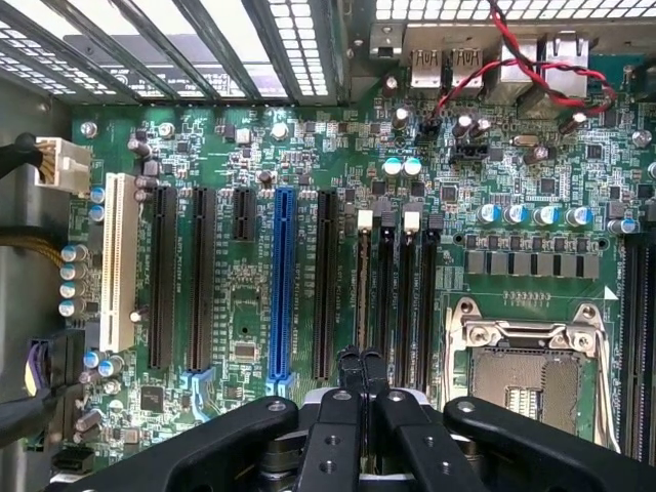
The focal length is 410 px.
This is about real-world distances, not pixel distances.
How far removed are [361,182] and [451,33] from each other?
2.89 inches

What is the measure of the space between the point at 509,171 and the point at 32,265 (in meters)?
0.23

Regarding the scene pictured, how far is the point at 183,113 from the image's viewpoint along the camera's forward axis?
0.20m

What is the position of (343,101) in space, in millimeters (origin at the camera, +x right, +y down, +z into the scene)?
(8, -72, 195)

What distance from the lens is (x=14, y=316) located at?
18.5cm

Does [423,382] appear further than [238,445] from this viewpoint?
Yes

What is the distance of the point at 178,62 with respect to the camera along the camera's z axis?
0.526ft

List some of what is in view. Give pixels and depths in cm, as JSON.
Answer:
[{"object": "green motherboard", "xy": [237, 297], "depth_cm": 20.1}, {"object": "empty square socket", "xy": [528, 374], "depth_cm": 18.7}]

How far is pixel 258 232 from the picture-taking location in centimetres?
20.1

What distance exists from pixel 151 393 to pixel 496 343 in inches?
6.78

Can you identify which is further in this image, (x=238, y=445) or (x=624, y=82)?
(x=624, y=82)

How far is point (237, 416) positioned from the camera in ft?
0.32

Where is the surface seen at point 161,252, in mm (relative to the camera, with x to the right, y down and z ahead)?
(-80, 1, 195)

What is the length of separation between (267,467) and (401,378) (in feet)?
0.35

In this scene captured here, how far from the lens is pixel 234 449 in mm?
89

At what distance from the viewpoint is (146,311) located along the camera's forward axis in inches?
7.80

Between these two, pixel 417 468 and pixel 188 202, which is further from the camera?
pixel 188 202

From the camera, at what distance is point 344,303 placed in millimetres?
196
